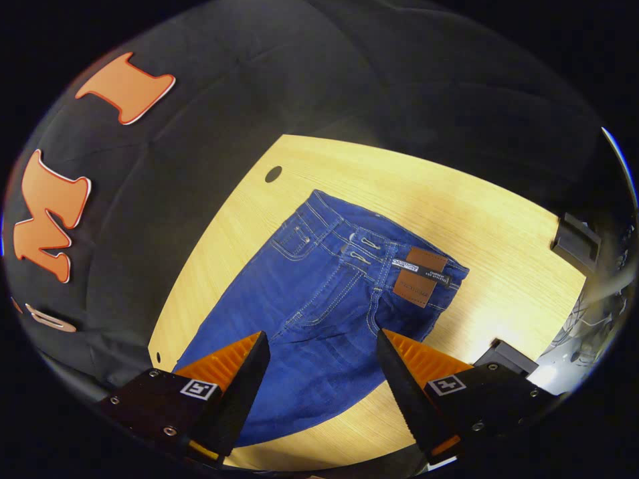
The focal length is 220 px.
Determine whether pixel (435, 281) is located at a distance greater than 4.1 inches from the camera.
yes
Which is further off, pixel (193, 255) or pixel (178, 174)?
Farther: pixel (193, 255)
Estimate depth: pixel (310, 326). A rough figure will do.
It's 10 inches away.
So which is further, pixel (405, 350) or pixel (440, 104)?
Pixel (440, 104) lies farther out.
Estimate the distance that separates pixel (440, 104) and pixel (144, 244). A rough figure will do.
It comes to 40 inches.
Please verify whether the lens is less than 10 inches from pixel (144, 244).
no
